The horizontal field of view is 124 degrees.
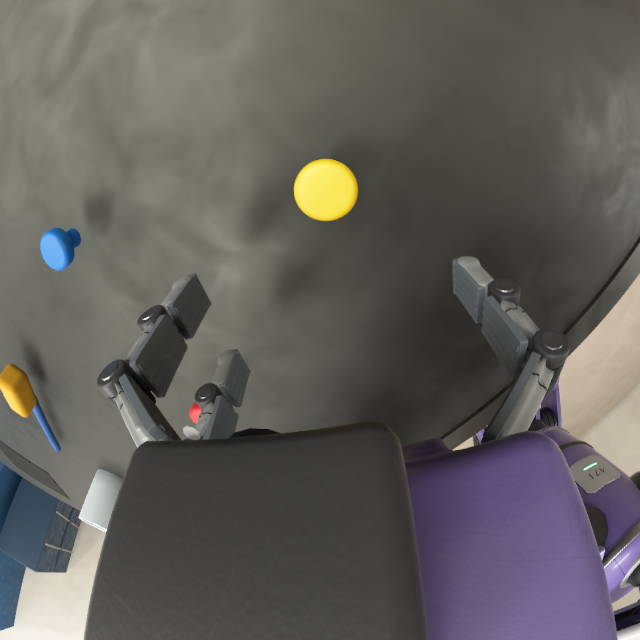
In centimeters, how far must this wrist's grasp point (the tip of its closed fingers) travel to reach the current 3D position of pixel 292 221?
6.3

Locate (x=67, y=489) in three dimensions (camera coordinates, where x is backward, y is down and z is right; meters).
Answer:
(-0.731, 0.676, -1.007)

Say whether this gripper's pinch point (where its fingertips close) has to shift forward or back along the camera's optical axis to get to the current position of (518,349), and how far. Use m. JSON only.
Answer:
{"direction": "back", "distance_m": 0.067}

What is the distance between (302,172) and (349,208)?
0.091 feet

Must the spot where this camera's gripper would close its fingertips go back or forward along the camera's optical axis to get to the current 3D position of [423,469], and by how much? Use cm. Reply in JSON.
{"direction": "back", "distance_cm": 11.5}

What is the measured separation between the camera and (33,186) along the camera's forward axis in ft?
0.469

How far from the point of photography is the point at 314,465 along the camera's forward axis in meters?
0.023

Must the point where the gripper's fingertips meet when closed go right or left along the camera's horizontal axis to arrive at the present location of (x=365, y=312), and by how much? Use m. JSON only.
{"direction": "right", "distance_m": 0.027}

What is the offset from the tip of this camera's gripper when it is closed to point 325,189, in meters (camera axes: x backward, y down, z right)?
(0.028, -0.049, -0.005)

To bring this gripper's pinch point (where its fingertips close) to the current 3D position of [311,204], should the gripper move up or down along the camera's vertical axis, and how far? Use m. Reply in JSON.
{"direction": "up", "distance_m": 0.044}

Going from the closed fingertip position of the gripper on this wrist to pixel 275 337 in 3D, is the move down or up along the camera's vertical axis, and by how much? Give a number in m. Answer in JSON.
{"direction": "down", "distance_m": 0.024}

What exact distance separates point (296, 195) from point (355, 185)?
0.028 meters

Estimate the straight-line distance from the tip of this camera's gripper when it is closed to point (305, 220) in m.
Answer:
0.060

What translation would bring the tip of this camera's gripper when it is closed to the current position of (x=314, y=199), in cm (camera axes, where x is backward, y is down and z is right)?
(2.6, -4.6, -1.0)

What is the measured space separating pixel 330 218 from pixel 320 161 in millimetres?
28

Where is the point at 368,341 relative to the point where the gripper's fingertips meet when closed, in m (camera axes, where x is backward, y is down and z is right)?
(-0.084, 0.027, 0.032)

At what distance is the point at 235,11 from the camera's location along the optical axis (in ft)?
0.313

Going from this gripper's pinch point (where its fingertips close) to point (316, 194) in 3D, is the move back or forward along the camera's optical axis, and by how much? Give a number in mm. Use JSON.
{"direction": "back", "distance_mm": 27}

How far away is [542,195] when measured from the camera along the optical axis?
0.157 meters

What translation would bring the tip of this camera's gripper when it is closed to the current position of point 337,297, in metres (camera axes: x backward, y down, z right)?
(-0.058, -0.006, 0.005)
